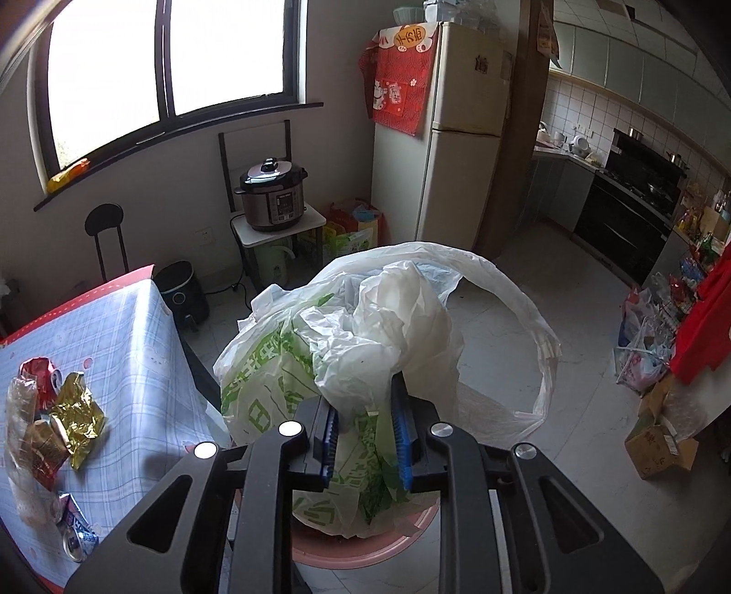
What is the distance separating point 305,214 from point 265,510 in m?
1.310

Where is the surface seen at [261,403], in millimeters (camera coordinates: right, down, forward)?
(-47, 46, 118)

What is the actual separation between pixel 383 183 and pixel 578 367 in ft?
4.828

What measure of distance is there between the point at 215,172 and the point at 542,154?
2123mm

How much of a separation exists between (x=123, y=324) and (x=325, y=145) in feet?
4.415

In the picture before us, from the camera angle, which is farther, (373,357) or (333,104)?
(333,104)

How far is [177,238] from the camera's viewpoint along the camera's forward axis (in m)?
1.191

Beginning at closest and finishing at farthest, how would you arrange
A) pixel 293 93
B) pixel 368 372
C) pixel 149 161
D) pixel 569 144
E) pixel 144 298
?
pixel 368 372 < pixel 144 298 < pixel 149 161 < pixel 293 93 < pixel 569 144

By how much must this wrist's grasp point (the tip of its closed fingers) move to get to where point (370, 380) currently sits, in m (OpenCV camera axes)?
(0.001, -0.010, -0.033)

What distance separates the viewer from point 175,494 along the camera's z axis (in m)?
0.048

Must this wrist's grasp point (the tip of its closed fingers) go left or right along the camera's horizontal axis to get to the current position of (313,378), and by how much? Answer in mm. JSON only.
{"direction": "left", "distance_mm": 22}

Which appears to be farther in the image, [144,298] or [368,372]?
[144,298]

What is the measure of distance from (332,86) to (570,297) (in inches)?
78.26

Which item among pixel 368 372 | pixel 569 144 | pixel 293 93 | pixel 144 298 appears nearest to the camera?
pixel 368 372

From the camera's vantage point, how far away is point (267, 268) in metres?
1.354

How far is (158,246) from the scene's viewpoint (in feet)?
3.754

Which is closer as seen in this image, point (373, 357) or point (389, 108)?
point (373, 357)

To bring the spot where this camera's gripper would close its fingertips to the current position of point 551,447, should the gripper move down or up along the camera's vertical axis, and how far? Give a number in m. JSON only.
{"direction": "down", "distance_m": 0.573}

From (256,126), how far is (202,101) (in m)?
0.353

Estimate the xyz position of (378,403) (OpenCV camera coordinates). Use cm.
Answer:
(0.5, 3.6, 9.7)

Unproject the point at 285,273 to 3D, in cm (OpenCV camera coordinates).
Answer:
(-41.7, -16.4, 146.1)

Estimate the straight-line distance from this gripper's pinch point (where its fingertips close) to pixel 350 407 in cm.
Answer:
3.4

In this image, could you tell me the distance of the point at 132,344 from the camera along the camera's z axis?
32.1 centimetres

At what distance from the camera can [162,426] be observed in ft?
0.808

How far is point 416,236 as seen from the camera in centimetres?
135.2

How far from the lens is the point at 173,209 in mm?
1089

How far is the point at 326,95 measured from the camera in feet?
3.752
